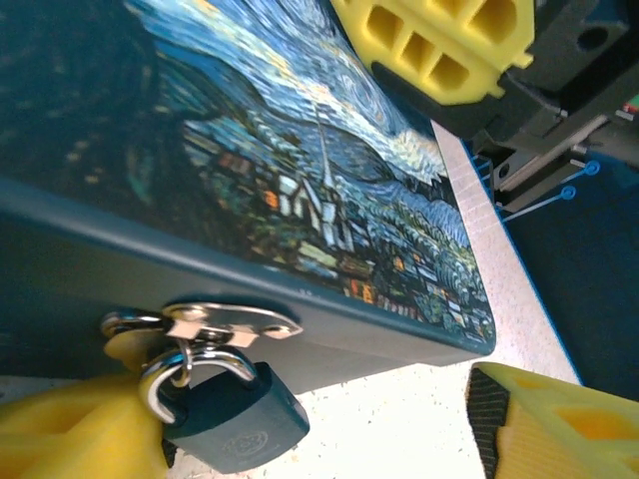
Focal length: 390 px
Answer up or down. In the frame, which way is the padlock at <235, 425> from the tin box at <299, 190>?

down

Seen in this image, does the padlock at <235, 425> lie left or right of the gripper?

left

